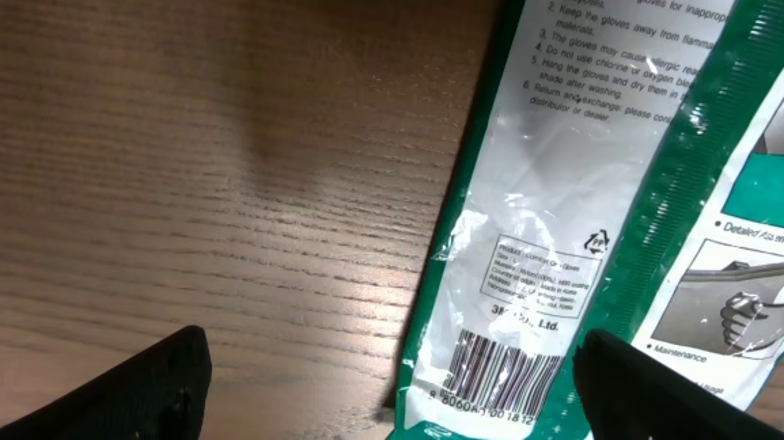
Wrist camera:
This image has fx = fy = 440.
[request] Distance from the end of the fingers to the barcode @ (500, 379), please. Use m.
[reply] about 0.081 m
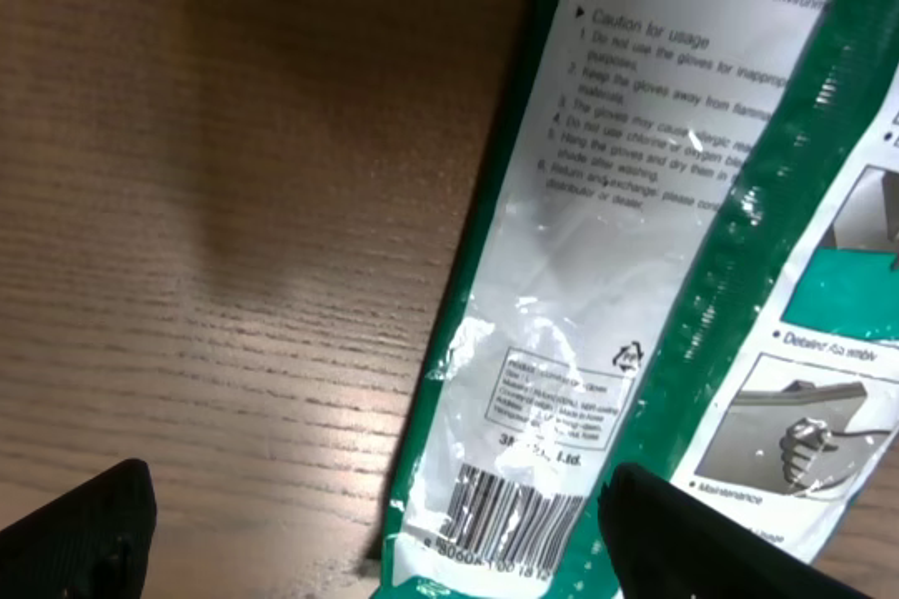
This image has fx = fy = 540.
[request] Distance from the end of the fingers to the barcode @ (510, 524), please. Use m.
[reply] about 0.081 m
